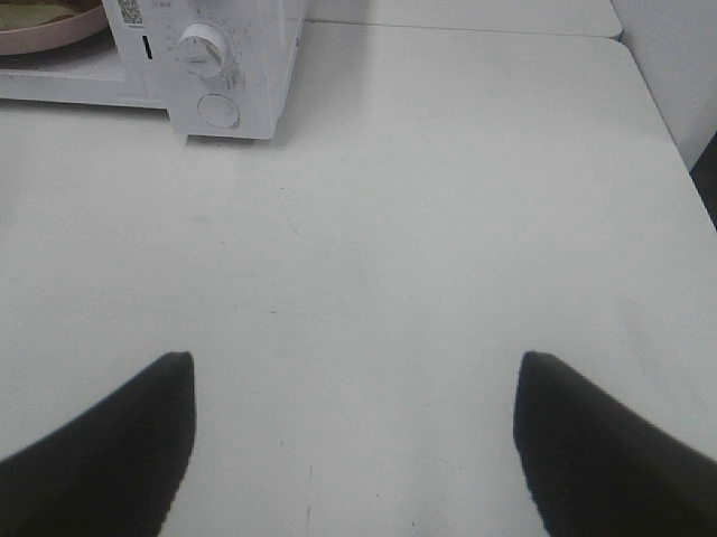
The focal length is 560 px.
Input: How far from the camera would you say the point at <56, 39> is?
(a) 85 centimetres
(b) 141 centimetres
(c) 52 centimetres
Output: c
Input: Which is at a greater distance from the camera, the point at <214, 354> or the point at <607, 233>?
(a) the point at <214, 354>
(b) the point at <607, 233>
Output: b
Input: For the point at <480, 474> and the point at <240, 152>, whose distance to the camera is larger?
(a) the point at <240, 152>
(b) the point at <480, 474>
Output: a
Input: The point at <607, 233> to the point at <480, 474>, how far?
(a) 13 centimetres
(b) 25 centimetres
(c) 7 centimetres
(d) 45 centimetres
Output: b
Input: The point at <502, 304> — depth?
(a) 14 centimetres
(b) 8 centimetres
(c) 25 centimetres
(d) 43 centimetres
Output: d
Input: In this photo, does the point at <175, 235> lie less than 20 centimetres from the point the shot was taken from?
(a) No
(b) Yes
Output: a
